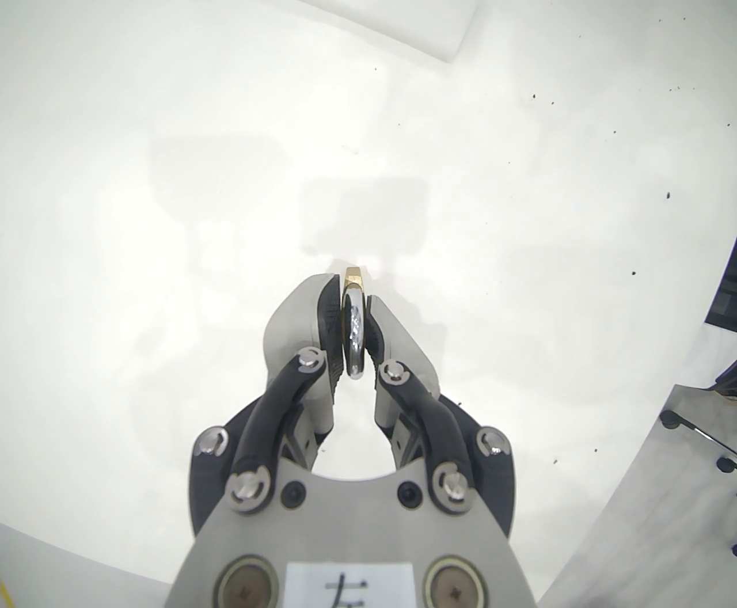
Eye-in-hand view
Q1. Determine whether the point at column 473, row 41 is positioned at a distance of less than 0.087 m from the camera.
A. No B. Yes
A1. A

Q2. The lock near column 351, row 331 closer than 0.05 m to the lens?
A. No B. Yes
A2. A

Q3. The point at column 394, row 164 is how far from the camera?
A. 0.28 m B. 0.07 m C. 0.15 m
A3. C

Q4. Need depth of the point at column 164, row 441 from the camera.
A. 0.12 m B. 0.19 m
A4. B

